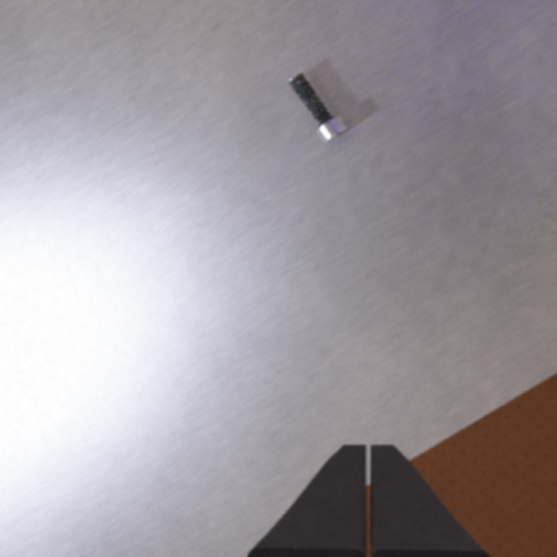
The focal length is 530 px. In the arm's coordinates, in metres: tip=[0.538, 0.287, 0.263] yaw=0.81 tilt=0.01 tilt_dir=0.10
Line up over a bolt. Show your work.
Bolt: at (317, 108)
Spot straight below the gripper: (365, 275)
Offset right in the image ≈ -0.026 m
Offset up in the image ≈ 0.095 m
Image right, in the arm's axes = (cos(yaw), sin(yaw)) = (cos(0.81), sin(0.81)) = (0.689, 0.724)
Image up, in the arm's axes = (-sin(yaw), cos(yaw)) = (-0.724, 0.689)
Move = offset right × image right + offset up × image up = -0.026 × (0.689, 0.724) + 0.095 × (-0.724, 0.689) = (-0.087, 0.047) m
New position = tip + move = (0.538, 0.287) + (-0.087, 0.047) = (0.451, 0.334) m
Distance to move = √((-0.087)² + 0.047²) = 0.099 m
Lined up to begin with (within 0.02 m)? 0.099 ≥ 0.02, so no
